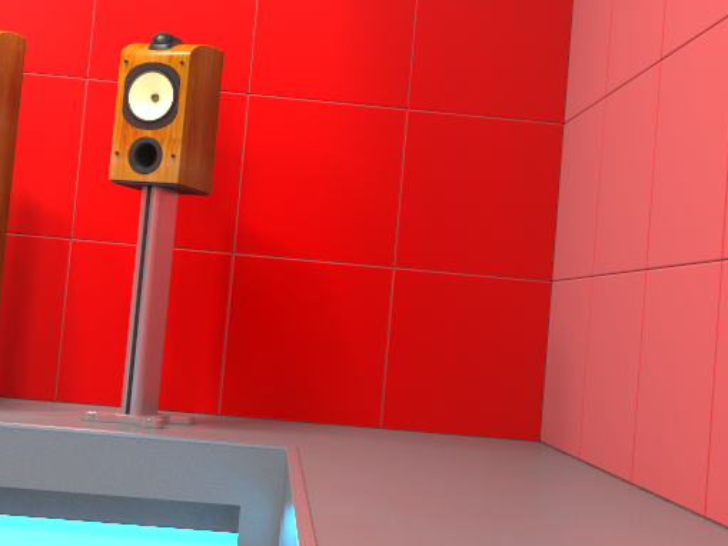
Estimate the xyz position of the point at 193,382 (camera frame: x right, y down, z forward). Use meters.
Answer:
(-0.52, 0.34, 3.89)

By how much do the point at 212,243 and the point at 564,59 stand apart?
1.25 metres

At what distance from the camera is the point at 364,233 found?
155 inches

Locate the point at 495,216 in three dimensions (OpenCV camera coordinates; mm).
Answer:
(412, -177, 3979)

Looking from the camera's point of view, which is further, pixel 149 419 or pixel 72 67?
pixel 72 67

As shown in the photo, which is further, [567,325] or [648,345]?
[567,325]

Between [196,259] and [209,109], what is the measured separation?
588 millimetres

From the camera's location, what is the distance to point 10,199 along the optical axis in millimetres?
3868

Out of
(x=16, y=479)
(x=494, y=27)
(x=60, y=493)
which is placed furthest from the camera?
(x=494, y=27)

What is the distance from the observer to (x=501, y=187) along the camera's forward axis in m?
3.98

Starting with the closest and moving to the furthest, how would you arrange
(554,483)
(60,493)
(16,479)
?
(554,483) < (16,479) < (60,493)

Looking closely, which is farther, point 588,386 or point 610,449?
point 588,386

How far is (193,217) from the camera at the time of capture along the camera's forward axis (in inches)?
154

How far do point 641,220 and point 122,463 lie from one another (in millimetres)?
1388

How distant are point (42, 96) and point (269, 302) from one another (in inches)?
37.3

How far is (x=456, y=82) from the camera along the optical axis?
3983mm

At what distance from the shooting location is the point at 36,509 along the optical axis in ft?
10.7

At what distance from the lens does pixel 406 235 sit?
13.0 ft

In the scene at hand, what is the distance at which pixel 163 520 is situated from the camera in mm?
3289

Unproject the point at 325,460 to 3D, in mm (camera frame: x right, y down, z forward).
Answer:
(-88, 426, 2889)

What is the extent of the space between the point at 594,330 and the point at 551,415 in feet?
1.66

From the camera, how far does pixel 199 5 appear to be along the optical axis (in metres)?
3.93

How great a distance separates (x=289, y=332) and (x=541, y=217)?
2.84 feet
